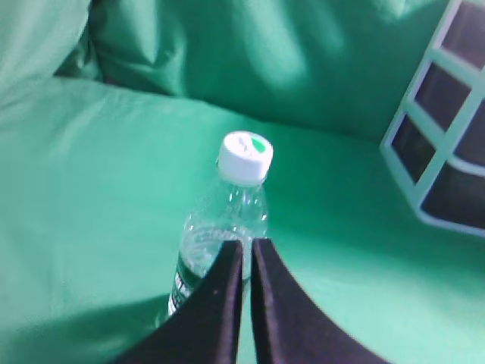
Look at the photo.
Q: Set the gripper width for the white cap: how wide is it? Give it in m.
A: 0.032
